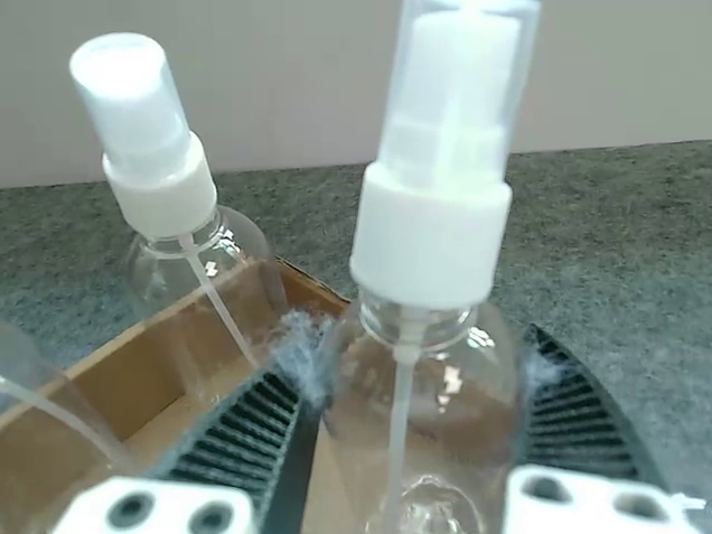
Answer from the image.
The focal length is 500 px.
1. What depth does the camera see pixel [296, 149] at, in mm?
Pixel [296, 149] sits about 334 mm away.
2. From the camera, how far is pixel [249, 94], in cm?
Pixel [249, 94] sits about 30.8 cm away.
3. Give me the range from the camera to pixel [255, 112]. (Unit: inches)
Maybe 12.4 in.
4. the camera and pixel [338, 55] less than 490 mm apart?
yep
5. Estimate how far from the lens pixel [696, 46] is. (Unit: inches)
I'd say 10.6 in.
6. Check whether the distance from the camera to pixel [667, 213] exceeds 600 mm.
nope
